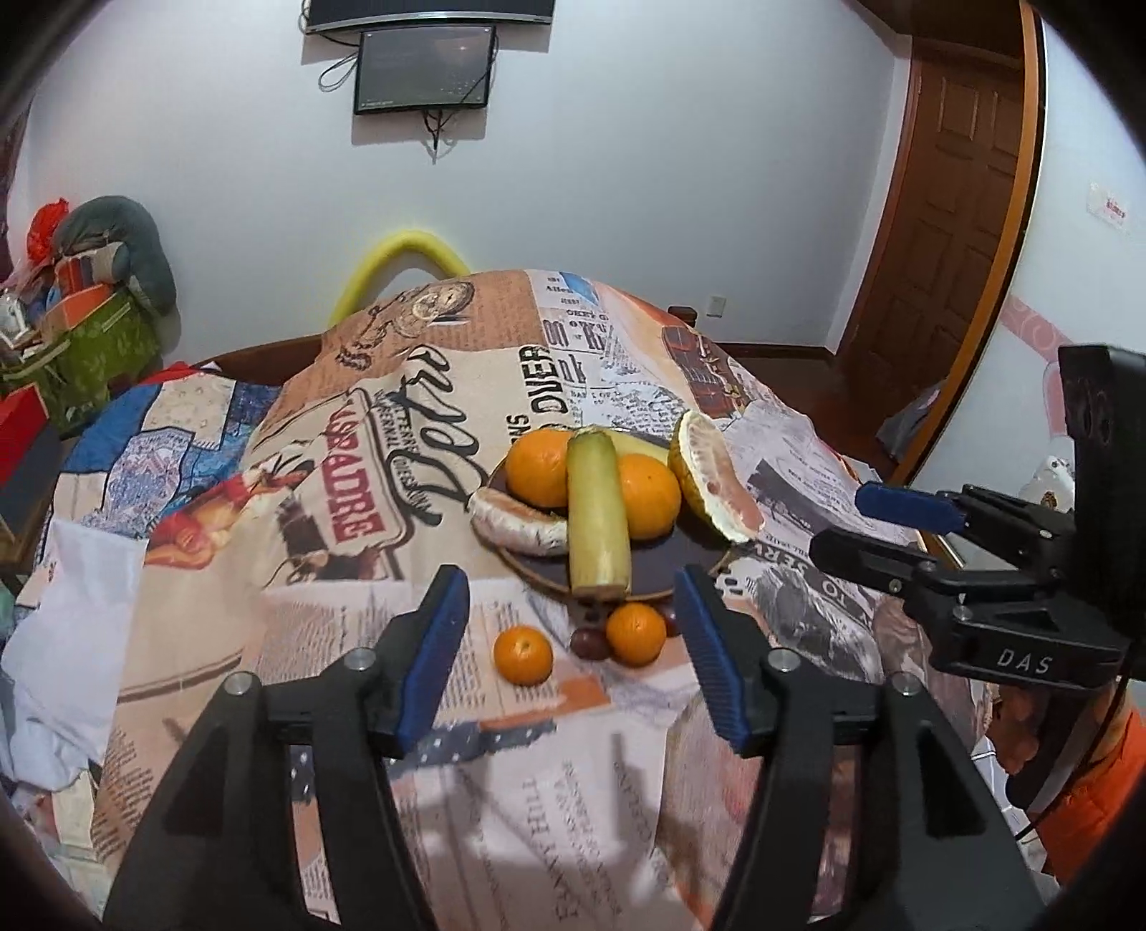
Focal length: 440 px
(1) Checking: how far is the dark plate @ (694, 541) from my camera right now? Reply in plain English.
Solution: 31.7 cm from the camera.
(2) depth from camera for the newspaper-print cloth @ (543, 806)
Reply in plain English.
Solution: 16.7 cm, roughly.
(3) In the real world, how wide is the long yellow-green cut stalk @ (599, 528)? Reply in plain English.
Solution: Something like 3.4 cm.
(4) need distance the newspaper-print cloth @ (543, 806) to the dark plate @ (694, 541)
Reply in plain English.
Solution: Somewhere around 21.3 cm.
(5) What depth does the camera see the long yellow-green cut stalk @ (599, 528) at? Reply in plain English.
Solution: Somewhere near 24.9 cm.
